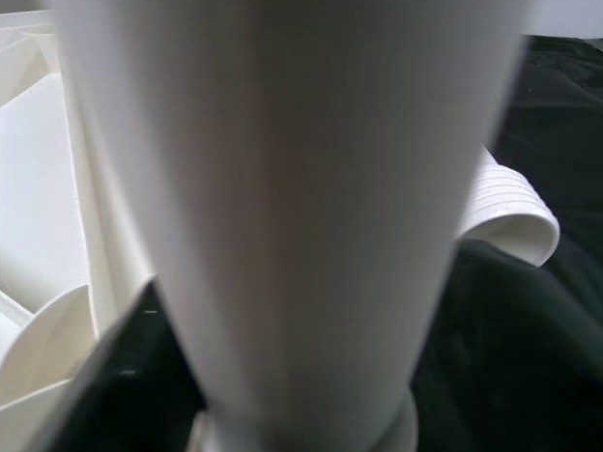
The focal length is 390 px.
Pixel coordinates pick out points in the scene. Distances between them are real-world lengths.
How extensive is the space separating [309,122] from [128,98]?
37 mm

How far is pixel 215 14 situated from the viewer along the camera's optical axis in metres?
0.047

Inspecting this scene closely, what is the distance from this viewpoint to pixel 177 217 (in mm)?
61

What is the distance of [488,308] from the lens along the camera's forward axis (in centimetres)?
6.8

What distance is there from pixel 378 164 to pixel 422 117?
1.3 cm

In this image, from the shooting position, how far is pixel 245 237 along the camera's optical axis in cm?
5.6

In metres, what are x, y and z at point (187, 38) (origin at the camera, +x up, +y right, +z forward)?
(0.024, -0.015, 0.049)

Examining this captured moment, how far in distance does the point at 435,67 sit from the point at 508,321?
44 millimetres

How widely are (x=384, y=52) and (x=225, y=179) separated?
1.08 inches

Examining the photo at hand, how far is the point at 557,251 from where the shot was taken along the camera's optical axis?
167 mm

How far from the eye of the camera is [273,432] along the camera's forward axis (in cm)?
6.3

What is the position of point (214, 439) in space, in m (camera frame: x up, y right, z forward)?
(-0.038, -0.016, 0.069)

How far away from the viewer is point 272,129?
5.1 cm

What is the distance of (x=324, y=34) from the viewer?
0.156 ft

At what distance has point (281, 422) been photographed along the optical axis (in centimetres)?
6.2

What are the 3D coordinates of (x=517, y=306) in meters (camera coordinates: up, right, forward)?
(-0.013, 0.036, 0.064)

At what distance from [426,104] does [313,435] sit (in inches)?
2.23
